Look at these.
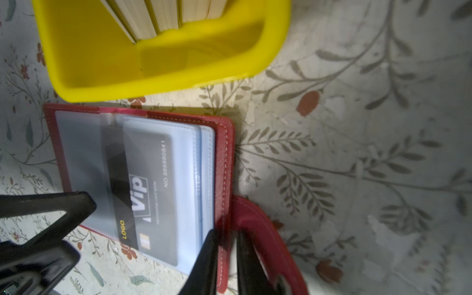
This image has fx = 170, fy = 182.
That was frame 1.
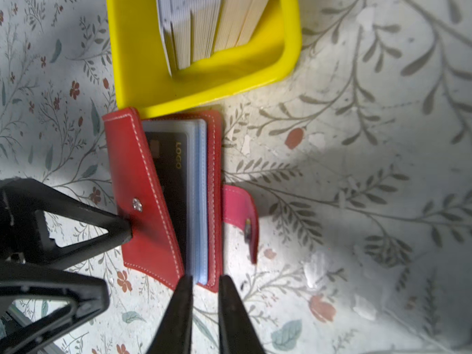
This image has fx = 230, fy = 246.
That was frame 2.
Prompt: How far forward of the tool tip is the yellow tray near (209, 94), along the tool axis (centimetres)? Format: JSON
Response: {"result_cm": 3.4}

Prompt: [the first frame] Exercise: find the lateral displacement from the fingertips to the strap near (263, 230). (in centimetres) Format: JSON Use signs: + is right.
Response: {"right_cm": 1.9}

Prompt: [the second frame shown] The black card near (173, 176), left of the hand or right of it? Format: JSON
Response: {"result": "left"}

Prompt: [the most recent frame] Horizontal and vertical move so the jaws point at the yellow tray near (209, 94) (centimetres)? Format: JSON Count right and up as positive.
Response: {"right_cm": 0.3, "up_cm": 6.6}

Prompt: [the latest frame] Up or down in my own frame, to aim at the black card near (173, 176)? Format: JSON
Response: {"result": "up"}

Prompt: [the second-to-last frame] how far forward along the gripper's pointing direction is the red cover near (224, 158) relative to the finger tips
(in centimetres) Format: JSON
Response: {"result_cm": 1.2}

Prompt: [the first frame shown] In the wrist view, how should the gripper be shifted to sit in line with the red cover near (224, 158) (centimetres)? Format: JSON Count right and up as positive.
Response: {"right_cm": -0.1, "up_cm": 4.3}

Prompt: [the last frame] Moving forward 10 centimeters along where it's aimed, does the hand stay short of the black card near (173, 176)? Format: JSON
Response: {"result": false}

